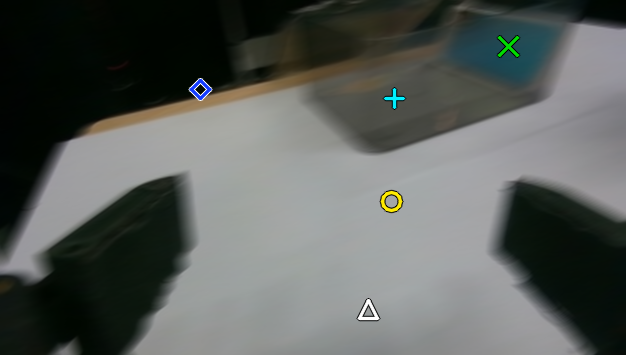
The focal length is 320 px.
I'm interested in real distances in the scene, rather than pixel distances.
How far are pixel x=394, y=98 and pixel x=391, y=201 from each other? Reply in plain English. Around 8.5 centimetres, point to point.
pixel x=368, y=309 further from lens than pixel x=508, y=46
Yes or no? no
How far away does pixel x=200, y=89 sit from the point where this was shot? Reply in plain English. I'd estimate 166.2 centimetres.
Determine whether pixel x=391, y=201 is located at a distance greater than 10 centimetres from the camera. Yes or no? yes
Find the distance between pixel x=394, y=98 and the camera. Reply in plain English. Approximately 25.8 centimetres.
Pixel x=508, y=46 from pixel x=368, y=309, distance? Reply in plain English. Around 25.3 centimetres, point to point.
